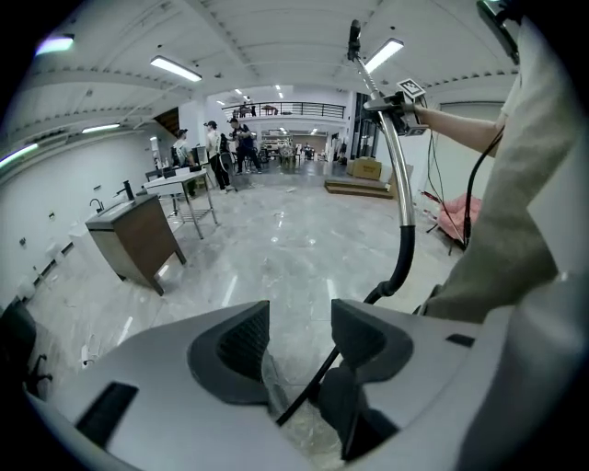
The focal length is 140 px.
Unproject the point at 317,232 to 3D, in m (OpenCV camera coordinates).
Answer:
(0.255, -0.037, 1.813)

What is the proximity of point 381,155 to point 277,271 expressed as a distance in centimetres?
483.2

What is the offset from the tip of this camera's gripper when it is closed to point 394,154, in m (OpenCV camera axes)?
(0.242, -0.264, 0.177)

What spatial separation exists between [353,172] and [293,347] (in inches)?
178.53

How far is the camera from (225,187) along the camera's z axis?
10.361 feet

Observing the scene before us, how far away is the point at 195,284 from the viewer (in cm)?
104.7

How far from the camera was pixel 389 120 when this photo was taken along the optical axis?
274 millimetres

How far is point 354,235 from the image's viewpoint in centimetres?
179.7

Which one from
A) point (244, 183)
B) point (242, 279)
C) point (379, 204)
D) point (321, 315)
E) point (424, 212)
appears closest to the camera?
point (321, 315)

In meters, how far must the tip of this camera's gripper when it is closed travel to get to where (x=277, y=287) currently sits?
1.09

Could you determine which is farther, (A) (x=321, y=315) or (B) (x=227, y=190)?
(B) (x=227, y=190)

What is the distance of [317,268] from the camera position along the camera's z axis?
1300 millimetres

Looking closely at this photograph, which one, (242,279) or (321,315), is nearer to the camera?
(321,315)

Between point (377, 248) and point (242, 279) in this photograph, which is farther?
point (377, 248)

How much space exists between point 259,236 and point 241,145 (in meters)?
2.75

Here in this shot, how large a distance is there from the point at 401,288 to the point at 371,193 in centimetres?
284.1

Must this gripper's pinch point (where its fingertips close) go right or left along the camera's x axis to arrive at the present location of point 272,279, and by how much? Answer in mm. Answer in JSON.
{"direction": "left", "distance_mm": 226}

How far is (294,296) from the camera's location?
104.4 cm

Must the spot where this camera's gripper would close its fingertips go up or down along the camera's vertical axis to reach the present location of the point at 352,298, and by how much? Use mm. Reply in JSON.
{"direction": "down", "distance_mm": 462}

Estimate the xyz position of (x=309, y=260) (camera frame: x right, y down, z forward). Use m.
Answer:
(0.121, 0.259, 1.379)

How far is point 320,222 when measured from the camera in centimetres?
205.1

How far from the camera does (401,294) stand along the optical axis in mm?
1024

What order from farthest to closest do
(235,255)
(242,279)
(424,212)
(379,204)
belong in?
(379,204), (424,212), (235,255), (242,279)

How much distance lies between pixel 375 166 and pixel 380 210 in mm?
2090

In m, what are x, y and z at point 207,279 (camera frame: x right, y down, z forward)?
(-0.829, 0.407, 1.116)

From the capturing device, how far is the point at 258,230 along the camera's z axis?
1.82m

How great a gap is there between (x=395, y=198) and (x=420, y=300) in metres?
3.17
